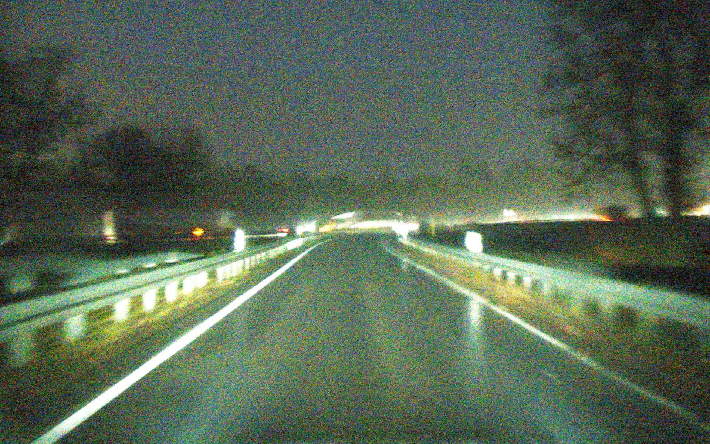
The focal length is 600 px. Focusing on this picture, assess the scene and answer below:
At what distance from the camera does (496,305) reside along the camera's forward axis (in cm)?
1196

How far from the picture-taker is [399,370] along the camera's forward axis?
6.57 metres

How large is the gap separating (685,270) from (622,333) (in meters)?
4.17

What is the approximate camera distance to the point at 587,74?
1478 centimetres

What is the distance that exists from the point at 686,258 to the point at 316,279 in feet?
32.1

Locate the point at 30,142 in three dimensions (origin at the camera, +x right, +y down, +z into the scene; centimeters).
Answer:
(-869, -190, 1570)

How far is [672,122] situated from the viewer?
12.5m

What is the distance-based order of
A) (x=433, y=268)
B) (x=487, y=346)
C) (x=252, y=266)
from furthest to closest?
(x=433, y=268) → (x=252, y=266) → (x=487, y=346)

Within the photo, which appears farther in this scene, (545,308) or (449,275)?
(449,275)

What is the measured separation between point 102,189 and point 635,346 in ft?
81.3

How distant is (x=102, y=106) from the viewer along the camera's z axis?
1704 centimetres

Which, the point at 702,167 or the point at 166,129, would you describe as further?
the point at 166,129

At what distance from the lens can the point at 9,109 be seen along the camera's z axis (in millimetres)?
15573

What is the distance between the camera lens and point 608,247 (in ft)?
42.0

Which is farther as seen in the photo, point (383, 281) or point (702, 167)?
point (383, 281)

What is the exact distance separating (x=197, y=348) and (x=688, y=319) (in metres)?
6.11

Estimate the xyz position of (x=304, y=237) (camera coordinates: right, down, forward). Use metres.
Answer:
(-4.00, 1.31, 42.21)

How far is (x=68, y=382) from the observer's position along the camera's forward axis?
5.95 meters

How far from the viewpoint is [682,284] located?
11669mm

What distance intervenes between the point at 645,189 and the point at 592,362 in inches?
285

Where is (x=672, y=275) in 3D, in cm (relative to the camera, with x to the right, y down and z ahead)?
(609, 106, 1168)

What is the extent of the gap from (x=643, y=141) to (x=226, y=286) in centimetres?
1000

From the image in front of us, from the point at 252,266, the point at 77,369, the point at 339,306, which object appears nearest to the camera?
the point at 77,369
